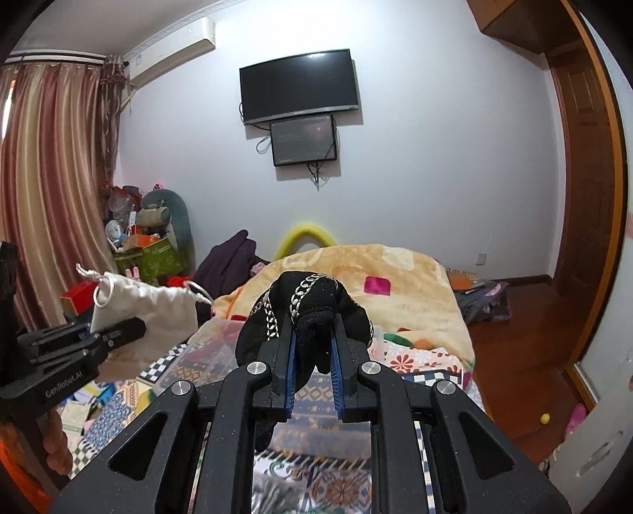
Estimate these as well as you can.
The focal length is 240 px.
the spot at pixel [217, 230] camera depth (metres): 1.7
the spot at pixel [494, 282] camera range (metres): 1.2
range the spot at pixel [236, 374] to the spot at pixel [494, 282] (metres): 1.6
